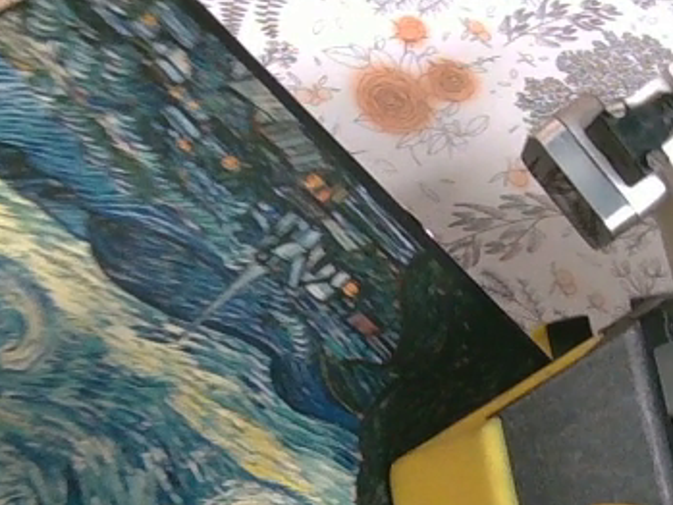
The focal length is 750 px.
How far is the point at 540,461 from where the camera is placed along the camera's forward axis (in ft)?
0.505

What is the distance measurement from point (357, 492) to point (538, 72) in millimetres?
324

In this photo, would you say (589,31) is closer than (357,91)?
No

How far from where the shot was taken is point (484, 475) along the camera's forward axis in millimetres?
155

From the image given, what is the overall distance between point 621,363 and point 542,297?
0.215m

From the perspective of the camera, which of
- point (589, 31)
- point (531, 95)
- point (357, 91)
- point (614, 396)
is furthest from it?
point (589, 31)

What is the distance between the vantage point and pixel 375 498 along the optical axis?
192 millimetres

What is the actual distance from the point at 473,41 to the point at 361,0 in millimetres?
70

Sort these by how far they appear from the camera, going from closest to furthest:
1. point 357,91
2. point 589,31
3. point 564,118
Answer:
point 564,118 → point 357,91 → point 589,31

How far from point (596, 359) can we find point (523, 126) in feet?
0.933

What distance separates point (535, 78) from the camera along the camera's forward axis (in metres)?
0.439

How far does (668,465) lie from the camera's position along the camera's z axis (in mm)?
150

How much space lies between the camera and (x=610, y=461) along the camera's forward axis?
15.0 centimetres

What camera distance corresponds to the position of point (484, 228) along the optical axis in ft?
1.224

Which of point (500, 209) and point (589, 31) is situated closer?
point (500, 209)

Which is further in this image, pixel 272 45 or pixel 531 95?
pixel 531 95

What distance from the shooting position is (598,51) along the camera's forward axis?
1.542 ft

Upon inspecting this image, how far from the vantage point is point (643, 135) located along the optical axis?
20.3cm

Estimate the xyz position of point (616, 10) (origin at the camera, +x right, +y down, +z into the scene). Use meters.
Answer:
(0.189, -0.163, 0.497)

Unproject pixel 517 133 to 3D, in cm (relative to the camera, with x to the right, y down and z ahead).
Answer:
(10.1, -6.6, 41.3)

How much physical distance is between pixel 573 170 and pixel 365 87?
0.665 feet

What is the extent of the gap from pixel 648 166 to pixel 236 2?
0.856 feet

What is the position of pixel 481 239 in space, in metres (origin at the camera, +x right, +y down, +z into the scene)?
(0.072, -0.006, 0.369)
